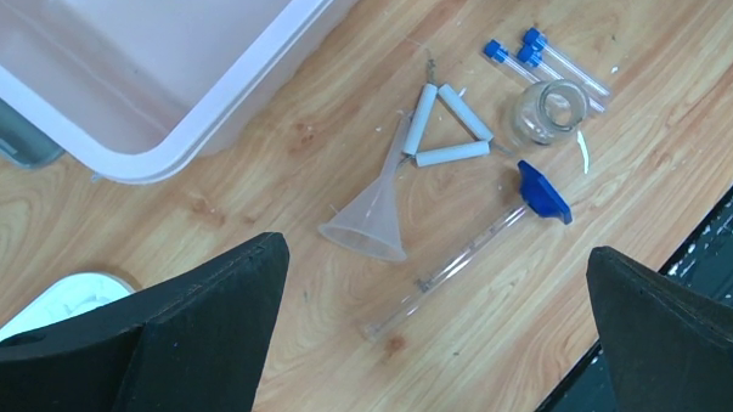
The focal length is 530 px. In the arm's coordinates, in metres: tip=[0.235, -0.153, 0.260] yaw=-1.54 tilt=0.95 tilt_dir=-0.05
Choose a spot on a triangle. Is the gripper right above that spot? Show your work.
Triangle: at (444, 130)
Going straight down, the gripper lands at: (404, 233)
Error right in the picture ≈ 0.028 m
Error up in the picture ≈ 0.079 m
Picture right, in the arm's axes = (cos(yaw), sin(yaw)) = (cos(-1.54), sin(-1.54)) = (0.031, -1.000)
Picture up, in the arm's axes = (-sin(yaw), cos(yaw)) = (1.000, 0.031)
Move = error right × picture right + error up × picture up = 0.028 × (0.031, -1.000) + 0.079 × (1.000, 0.031) = (0.080, -0.026) m
Target = tip + move = (0.235, -0.153) + (0.080, -0.026) = (0.315, -0.179) m
Distance to move = √(0.080² + (-0.026)²) = 0.084 m
Lined up (within 0.02 m)? 0.084 ≥ 0.02, so no
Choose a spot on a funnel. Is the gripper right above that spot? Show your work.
Funnel: at (368, 221)
Going straight down, the gripper lands at: (404, 233)
Error right in the picture ≈ -0.026 m
Error up in the picture ≈ 0.009 m
Picture right, in the arm's axes = (cos(yaw), sin(yaw)) = (cos(-1.54), sin(-1.54)) = (0.031, -1.000)
Picture up, in the arm's axes = (-sin(yaw), cos(yaw)) = (1.000, 0.031)
Move = error right × picture right + error up × picture up = -0.026 × (0.031, -1.000) + 0.009 × (1.000, 0.031) = (0.008, 0.026) m
Target = tip + move = (0.235, -0.153) + (0.008, 0.026) = (0.243, -0.127) m
Distance to move = √(0.008² + 0.026²) = 0.027 m
Lined up (within 0.02 m)? 0.027 ≥ 0.02, so no
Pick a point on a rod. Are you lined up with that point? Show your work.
Rod: at (464, 253)
Going straight down, the gripper lands at: (404, 233)
Error right in the picture ≈ 0.047 m
Error up in the picture ≈ -0.014 m
Picture right, in the arm's axes = (cos(yaw), sin(yaw)) = (cos(-1.54), sin(-1.54)) = (0.031, -1.000)
Picture up, in the arm's axes = (-sin(yaw), cos(yaw)) = (1.000, 0.031)
Move = error right × picture right + error up × picture up = 0.047 × (0.031, -1.000) + (-0.014) × (1.000, 0.031) = (-0.013, -0.047) m
Target = tip + move = (0.235, -0.153) + (-0.013, -0.047) = (0.222, -0.200) m
Distance to move = √((-0.013)² + (-0.047)²) = 0.049 m
Lined up (within 0.02 m)? 0.049 ≥ 0.02, so no
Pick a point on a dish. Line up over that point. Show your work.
Dish: at (548, 113)
Going straight down, the gripper lands at: (404, 233)
Error right in the picture ≈ 0.088 m
Error up in the picture ≈ 0.079 m
Picture right, in the arm's axes = (cos(yaw), sin(yaw)) = (cos(-1.54), sin(-1.54)) = (0.031, -1.000)
Picture up, in the arm's axes = (-sin(yaw), cos(yaw)) = (1.000, 0.031)
Move = error right × picture right + error up × picture up = 0.088 × (0.031, -1.000) + 0.079 × (1.000, 0.031) = (0.082, -0.086) m
Target = tip + move = (0.235, -0.153) + (0.082, -0.086) = (0.317, -0.239) m
Distance to move = √(0.082² + (-0.086)²) = 0.119 m
Lined up before moving (within 0.02 m)? 0.119 ≥ 0.02, so no
